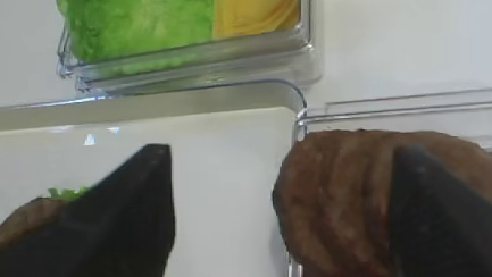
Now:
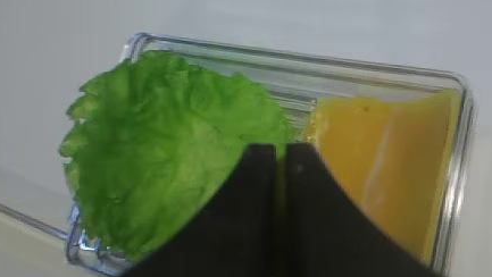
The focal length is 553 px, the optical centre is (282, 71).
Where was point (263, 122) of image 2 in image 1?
out of view
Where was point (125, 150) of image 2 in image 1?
[95, 3]
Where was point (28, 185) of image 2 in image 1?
[1, 104]
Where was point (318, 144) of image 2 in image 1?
out of view
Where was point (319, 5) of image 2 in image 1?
out of view
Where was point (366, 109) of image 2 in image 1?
out of view
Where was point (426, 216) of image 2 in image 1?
out of view
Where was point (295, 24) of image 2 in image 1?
out of view
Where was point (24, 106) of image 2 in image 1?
out of view
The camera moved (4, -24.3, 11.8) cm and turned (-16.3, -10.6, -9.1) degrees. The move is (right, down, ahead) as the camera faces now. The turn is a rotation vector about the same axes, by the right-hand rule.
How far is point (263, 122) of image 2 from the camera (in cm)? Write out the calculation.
Same point in image 1: out of view, so can't triangulate
Depth ≈ 32.4 cm
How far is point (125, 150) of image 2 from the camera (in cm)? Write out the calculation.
Same point in image 1: (95, 3)
Lens distortion: small
Corrected for the turn = (95, 3) rotated by (16.3, 10.6, 9.1) degrees = (219, -183)
Parallax in y = -183 - 150 = -333 px
Pixels from centre = -183 - 71 = -254 px
Depth = (focal length × move down - pixels from centre × move ahead) / parallax = (553 × (-24.3) - (-254) × 11.8) / (-333) = (-13437.9 - (-2997.2)) / (-333) = -10440.7 / (-333) = 31.4 cm
